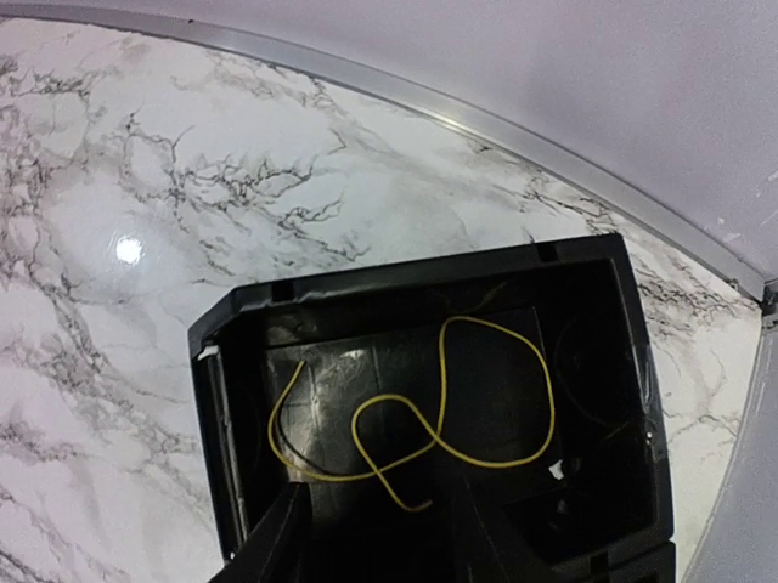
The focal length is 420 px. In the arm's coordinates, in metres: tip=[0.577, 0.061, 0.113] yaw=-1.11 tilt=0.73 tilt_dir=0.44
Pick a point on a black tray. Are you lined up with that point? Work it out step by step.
Black tray: at (365, 286)
Where the gripper would land if lowered vertically: (378, 454)
Offset right in the picture ≈ -0.005 m
Offset up in the picture ≈ 0.062 m
Picture right, in the arm's axes = (cos(yaw), sin(yaw)) = (cos(-1.11), sin(-1.11)) = (0.445, -0.896)
Picture up, in the arm's axes = (-sin(yaw), cos(yaw)) = (0.896, 0.445)
Move = offset right * picture right + offset up * picture up = -0.005 * (0.445, -0.896) + 0.062 * (0.896, 0.445) = (0.053, 0.032) m
Goal = tip + move = (0.577, 0.061) + (0.053, 0.032) = (0.630, 0.093) m
Distance to move = sqrt(0.053^2 + 0.032^2) = 0.062 m
Lined up (within 0.02 m)? 0.062 >= 0.02, so no
